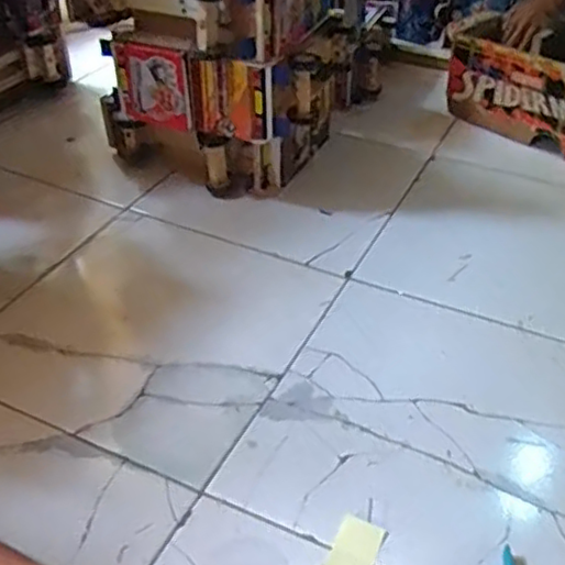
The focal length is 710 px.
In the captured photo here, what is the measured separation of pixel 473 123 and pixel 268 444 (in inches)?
32.15

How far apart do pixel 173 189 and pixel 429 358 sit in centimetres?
55.9

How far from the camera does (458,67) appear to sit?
1295 mm

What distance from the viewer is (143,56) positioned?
1.029m

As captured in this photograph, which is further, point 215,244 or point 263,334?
point 215,244

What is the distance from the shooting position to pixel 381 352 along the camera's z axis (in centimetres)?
91.3

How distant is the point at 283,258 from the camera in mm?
1065

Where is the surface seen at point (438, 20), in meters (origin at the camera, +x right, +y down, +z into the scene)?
(0.344, -0.581, 1.528)

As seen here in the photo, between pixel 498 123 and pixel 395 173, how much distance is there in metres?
0.246

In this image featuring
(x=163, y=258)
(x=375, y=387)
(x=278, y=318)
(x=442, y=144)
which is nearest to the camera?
(x=375, y=387)

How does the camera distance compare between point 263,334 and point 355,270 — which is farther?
point 355,270

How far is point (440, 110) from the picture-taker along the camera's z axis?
1368mm

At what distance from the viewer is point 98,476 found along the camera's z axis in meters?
0.794

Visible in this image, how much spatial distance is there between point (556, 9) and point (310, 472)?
0.952 metres

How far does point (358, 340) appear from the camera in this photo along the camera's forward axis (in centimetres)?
93.4

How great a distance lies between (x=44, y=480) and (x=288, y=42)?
0.651 metres

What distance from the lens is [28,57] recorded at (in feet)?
4.492

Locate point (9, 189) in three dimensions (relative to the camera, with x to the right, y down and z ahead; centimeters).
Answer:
(-46.5, -16.0, 123.3)

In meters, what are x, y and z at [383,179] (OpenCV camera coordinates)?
(0.173, -0.176, 1.204)

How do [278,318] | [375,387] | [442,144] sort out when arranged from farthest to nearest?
[442,144] → [278,318] → [375,387]

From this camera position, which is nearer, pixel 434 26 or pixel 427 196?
pixel 427 196

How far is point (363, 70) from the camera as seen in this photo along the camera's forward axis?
1.380 metres

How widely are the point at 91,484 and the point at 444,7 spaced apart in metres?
1.231
